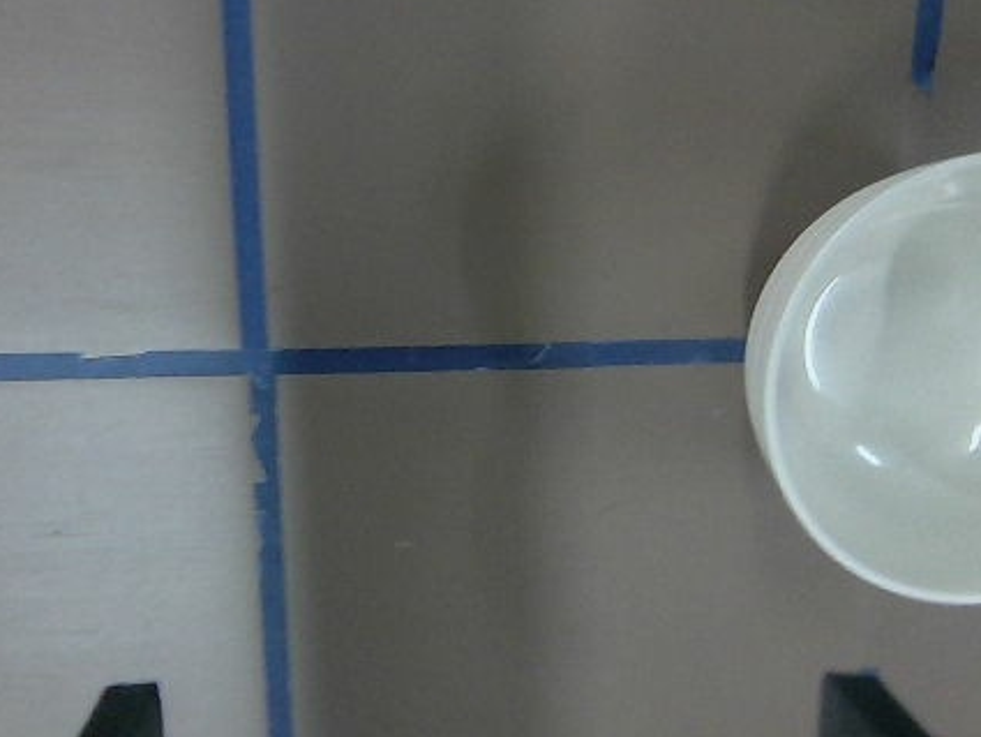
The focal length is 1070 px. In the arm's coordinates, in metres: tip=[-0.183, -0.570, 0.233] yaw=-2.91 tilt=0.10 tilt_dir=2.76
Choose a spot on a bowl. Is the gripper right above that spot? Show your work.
Bowl: at (940, 352)
Where the gripper would land: (388, 367)
Gap right in the image ≈ 0.207 m
Gap up in the image ≈ -0.001 m
Image right, in the arm's axes = (cos(yaw), sin(yaw)) = (cos(-2.91), sin(-2.91)) = (-0.973, -0.230)
Image up, in the arm's axes = (-sin(yaw), cos(yaw)) = (0.230, -0.973)
Move = gap right × image right + gap up × image up = 0.207 × (-0.973, -0.230) + (-0.001) × (0.230, -0.973) = (-0.202, -0.047) m
Target = tip + move = (-0.183, -0.570) + (-0.202, -0.047) = (-0.385, -0.617) m
Length of the move = √((-0.202)² + (-0.047)²) = 0.207 m
Lined up (within 0.02 m)? 0.207 ≥ 0.02, so no
